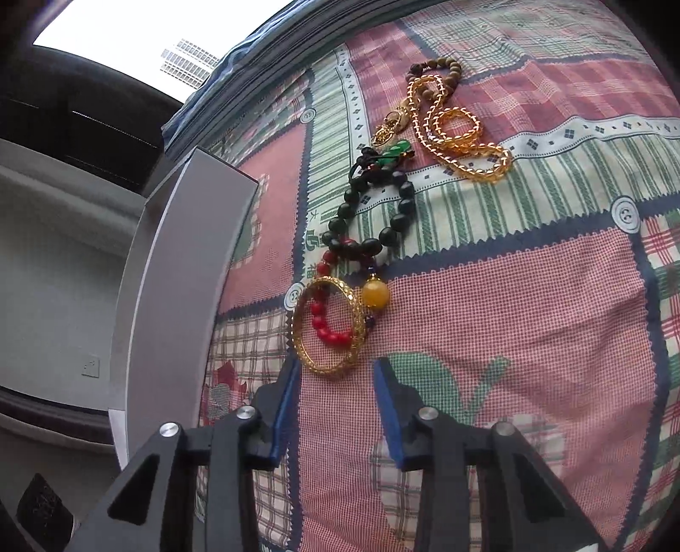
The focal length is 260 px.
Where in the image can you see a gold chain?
[459, 140]

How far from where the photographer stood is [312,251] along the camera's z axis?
21.0 centimetres

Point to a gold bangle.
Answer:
(330,327)

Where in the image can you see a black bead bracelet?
(374, 212)

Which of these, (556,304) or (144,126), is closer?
(556,304)

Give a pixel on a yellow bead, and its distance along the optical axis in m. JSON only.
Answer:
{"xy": [376, 293], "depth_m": 0.153}

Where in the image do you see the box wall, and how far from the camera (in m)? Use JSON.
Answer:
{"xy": [170, 276], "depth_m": 0.237}

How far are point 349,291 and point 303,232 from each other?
8.9 cm

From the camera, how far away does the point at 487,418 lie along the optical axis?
4.15 inches

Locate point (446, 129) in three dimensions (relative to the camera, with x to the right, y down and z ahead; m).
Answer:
(0.084, -0.124, 0.156)

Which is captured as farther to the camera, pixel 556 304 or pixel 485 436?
pixel 556 304

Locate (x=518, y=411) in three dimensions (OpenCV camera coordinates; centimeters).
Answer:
(9.1, 5.9, 9.6)

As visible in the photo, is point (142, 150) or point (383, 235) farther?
point (142, 150)

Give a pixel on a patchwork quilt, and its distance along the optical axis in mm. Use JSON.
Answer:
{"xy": [510, 340], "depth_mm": 109}

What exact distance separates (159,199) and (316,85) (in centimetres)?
33.3

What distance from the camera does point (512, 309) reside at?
11.2 centimetres

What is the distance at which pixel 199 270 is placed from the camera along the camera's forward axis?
0.26 meters

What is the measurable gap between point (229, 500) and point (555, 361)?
0.14 m

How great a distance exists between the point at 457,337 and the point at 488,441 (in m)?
0.07

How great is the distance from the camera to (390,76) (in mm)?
210

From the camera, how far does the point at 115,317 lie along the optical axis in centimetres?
39.3

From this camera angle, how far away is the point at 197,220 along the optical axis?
0.25 m

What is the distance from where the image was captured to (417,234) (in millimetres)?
157
